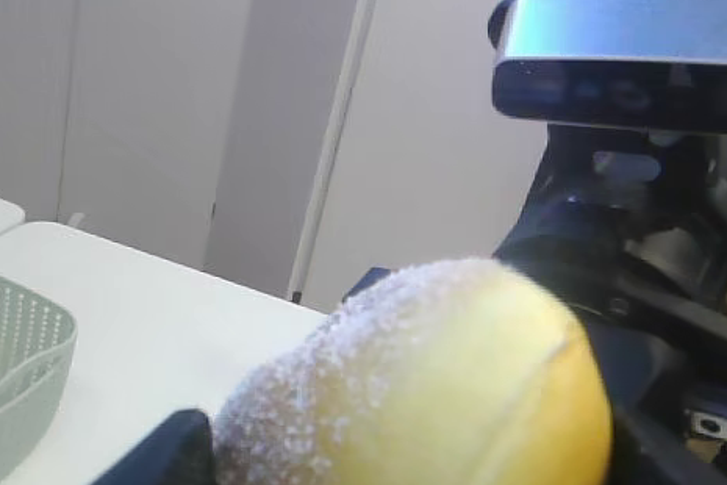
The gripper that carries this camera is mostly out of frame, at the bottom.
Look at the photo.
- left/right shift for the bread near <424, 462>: 0.2 cm to the right
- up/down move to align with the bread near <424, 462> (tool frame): 1.6 cm up
